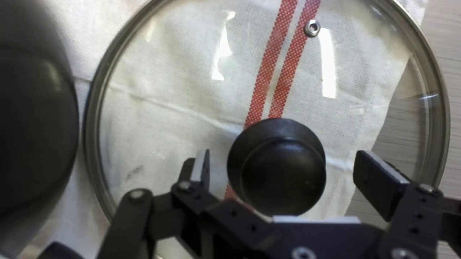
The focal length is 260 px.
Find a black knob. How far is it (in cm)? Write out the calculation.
Location: (282, 172)
Endpoints: (227, 168), (325, 165)
Size in the image = sqrt((325 - 227)**2 + (168 - 165)**2) = 98 px
Physical size ~ 5.6 cm
Distance = focal length * physical size / size in the image = 260 * 5.6 / 98 = 14.9 cm
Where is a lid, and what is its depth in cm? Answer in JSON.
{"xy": [223, 100], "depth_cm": 18.9}
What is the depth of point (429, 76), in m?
0.18
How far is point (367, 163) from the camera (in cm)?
14.6
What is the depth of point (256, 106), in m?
0.19
